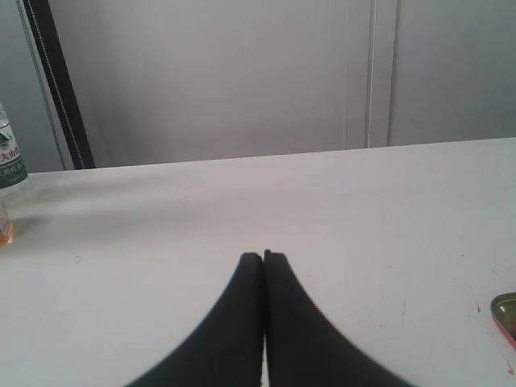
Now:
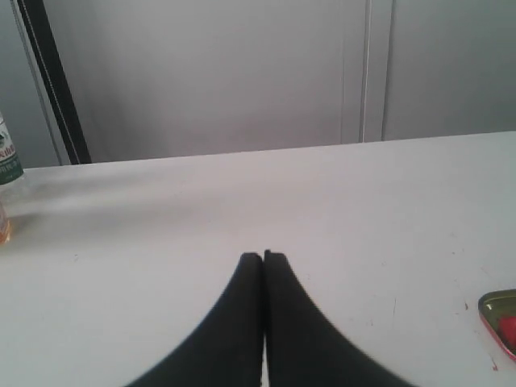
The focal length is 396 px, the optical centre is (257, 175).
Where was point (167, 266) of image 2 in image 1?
[169, 268]
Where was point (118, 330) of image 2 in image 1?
[118, 331]
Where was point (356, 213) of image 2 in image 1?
[363, 216]
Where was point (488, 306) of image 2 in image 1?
[502, 308]
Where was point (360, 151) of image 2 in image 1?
[366, 156]
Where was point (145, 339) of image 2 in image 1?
[146, 341]
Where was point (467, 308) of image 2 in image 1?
[479, 311]
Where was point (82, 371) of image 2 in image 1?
[81, 372]
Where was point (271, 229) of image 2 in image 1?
[276, 232]
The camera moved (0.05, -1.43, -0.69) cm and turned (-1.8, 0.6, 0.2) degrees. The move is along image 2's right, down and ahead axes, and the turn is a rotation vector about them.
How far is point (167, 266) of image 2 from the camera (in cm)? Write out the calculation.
In image 1: (169, 268)
Lens distortion: small
With the camera's turn undone = (169, 268) rotated by (1.8, -0.6, -0.2) degrees = (166, 255)
Shift in y = 255 − 266 = -11 px
Pixels from centre = 255 − 175 = 80 px
Depth = (focal length × move down − pixels from centre × move ahead) / shift = (396 × (-1.43) − 80 × (-0.69)) / (-11) = (-566.28 − (-55.2)) / (-11) = -511.08 / (-11) = 46.5 cm
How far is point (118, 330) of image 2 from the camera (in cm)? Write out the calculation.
In image 1: (118, 331)
Lens distortion: small
With the camera's turn undone = (118, 331) rotated by (1.8, -0.6, -0.2) degrees = (116, 318)
Shift in y = 318 − 330 = -12 px
Pixels from centre = 318 − 175 = 143 px
Depth = (focal length × move down − pixels from centre × move ahead) / shift = (396 × (-1.43) − 143 × (-0.69)) / (-12) = (-566.28 − (-98.67)) / (-12) = -467.61 / (-12) = 39.0 cm
